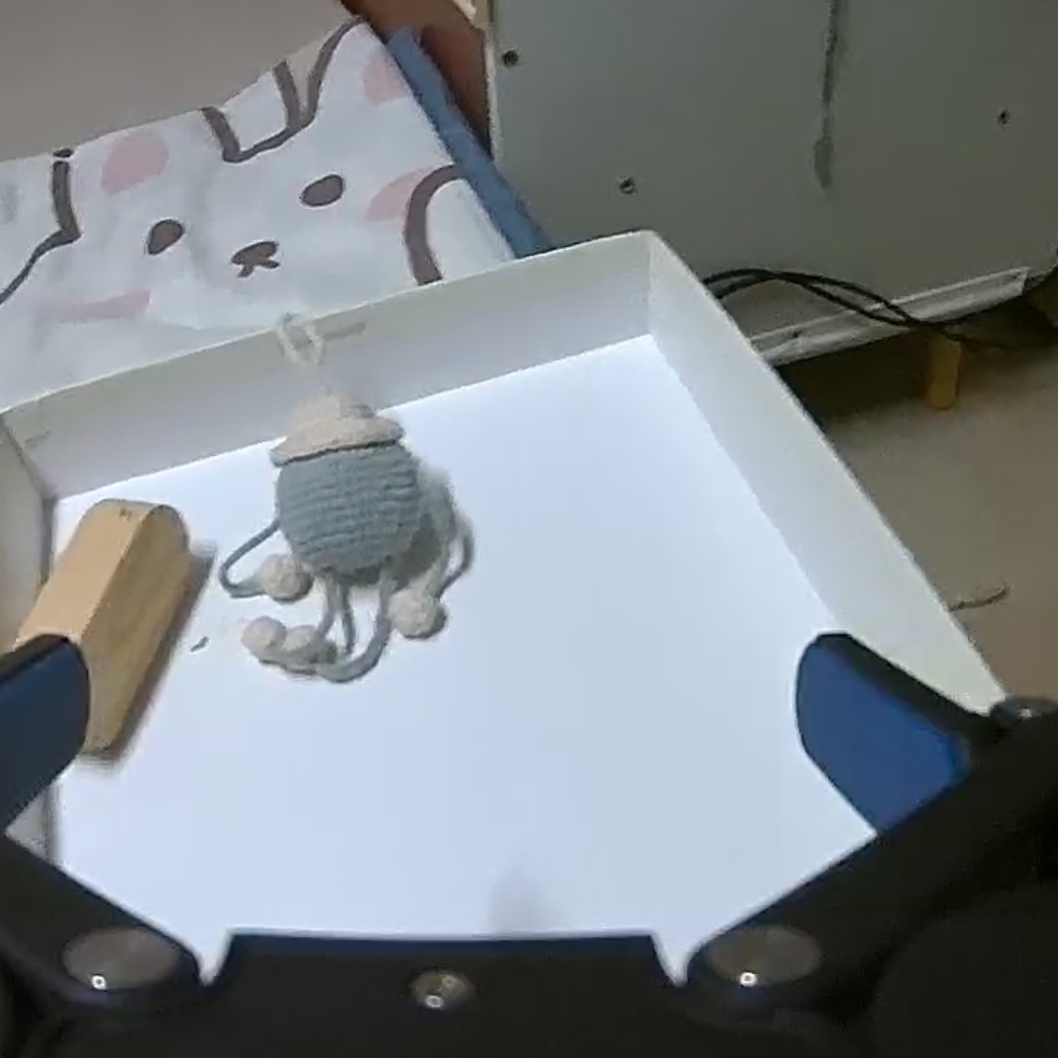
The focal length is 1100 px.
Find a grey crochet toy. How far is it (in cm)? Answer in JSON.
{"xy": [358, 517], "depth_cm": 34.8}
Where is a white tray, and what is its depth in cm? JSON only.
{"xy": [587, 755], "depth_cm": 30.7}
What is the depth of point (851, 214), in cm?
59.5
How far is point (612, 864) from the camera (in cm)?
27.9
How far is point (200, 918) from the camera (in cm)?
27.7
